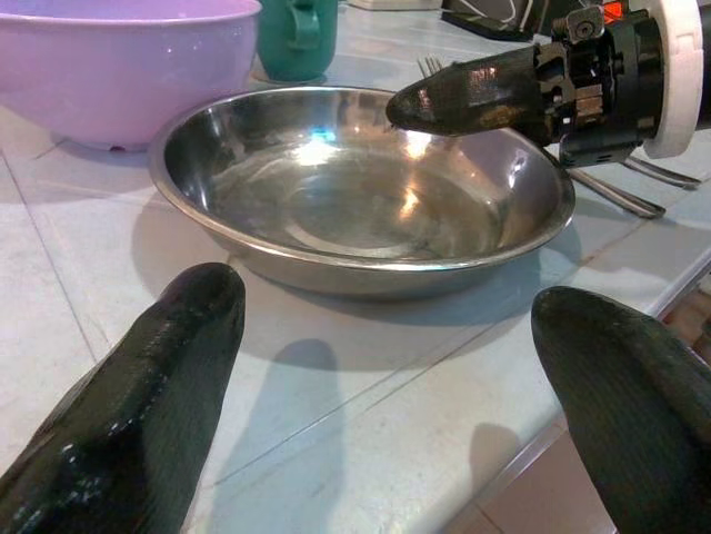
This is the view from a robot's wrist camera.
the plate @ [367, 189] camera distance: 216 millimeters
the spot at pixel [257, 317] camera distance: 147 millimeters
the spot at pixel [411, 365] camera distance: 139 millimeters
the spot at pixel [79, 146] camera distance: 228 millimeters
